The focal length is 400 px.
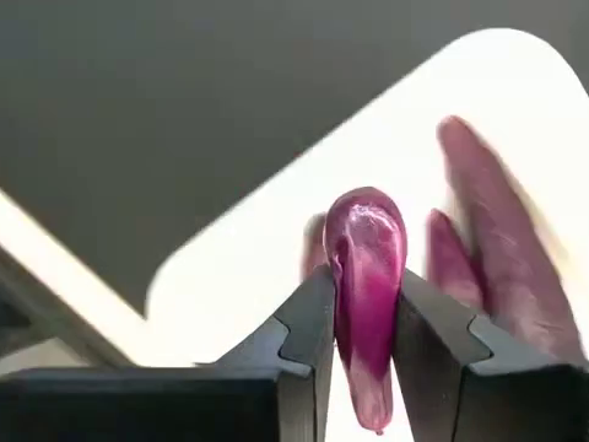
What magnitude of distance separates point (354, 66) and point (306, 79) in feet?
0.076

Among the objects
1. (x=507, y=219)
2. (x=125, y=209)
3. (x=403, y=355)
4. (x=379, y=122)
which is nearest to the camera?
(x=403, y=355)

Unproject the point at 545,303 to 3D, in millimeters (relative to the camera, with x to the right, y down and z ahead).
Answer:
(101, 34, 152)

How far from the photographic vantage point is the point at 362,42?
18.1 cm

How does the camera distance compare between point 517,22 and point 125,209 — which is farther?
point 125,209

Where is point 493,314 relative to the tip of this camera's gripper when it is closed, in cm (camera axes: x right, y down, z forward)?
(6.1, 2.1, 4.9)

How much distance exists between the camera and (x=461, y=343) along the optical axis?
0.062 metres

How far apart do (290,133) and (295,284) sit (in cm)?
7.4

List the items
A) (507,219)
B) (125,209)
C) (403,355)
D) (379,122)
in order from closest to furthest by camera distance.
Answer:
(403,355)
(507,219)
(379,122)
(125,209)

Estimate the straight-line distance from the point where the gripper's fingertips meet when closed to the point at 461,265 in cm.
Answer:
7.0

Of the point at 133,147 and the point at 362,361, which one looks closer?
the point at 362,361

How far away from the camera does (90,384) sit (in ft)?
0.119

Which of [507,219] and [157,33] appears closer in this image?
[507,219]

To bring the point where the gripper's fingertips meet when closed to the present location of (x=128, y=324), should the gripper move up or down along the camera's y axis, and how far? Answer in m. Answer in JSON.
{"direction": "down", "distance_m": 0.038}

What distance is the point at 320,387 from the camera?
2.83 inches

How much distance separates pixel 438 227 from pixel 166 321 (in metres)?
0.149

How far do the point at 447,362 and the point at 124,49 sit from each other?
0.632ft

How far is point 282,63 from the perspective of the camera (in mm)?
186

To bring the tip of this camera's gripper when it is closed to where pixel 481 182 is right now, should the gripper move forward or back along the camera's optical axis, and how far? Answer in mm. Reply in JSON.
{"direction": "forward", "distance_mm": 52}

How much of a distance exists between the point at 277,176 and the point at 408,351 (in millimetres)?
128

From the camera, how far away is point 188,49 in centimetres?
18.8

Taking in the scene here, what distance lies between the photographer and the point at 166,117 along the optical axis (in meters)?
0.195

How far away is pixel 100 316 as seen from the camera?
22.3 centimetres

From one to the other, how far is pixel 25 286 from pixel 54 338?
32 millimetres

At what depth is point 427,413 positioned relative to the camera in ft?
0.239

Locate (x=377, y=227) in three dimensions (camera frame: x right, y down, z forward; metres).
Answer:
(0.018, 0.001, 0.085)

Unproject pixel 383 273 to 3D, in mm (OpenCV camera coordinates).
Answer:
(19, 11, 84)
